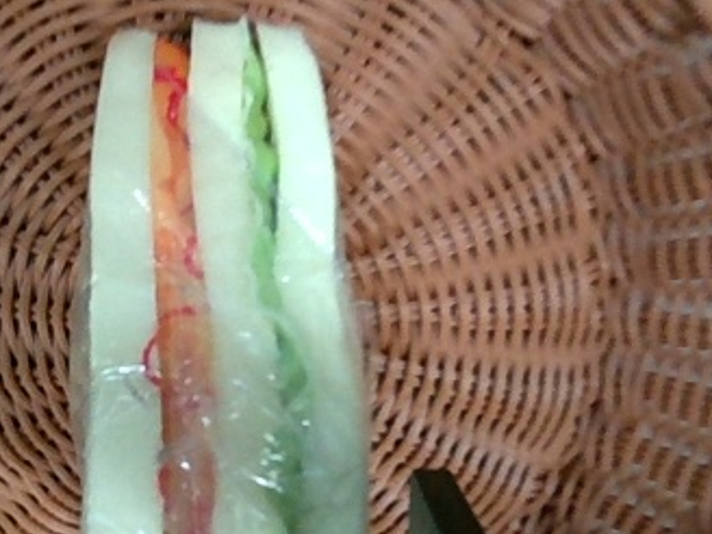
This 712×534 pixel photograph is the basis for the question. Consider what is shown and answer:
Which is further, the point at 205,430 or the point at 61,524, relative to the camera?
the point at 61,524

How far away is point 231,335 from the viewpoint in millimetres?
152

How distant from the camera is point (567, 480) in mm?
248

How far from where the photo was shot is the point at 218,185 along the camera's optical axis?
0.166 m

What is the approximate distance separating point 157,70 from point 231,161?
29 millimetres

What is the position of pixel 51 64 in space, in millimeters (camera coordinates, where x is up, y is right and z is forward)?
(51, -77, 205)

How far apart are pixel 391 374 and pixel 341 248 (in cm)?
7.0

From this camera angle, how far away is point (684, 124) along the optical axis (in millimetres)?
197

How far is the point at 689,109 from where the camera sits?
19.4cm

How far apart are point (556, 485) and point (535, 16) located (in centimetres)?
13.1

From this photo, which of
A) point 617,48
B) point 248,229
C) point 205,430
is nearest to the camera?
point 205,430

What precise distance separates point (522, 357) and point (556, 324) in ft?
0.042

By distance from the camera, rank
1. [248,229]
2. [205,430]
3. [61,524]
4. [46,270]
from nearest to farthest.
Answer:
[205,430], [248,229], [46,270], [61,524]

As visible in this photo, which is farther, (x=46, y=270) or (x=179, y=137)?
(x=46, y=270)

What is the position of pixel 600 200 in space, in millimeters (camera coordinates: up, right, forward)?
(18, 64, 228)

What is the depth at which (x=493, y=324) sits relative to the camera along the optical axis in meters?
0.230

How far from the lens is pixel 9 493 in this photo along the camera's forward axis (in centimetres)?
23.5

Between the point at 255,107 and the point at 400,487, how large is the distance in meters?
0.123

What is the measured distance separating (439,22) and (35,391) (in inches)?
5.75

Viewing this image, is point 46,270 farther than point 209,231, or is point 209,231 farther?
point 46,270

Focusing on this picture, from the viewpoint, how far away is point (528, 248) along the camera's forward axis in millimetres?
227

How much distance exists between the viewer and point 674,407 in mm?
225

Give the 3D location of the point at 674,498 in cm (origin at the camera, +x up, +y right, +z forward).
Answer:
(-5.8, 8.0, 22.3)
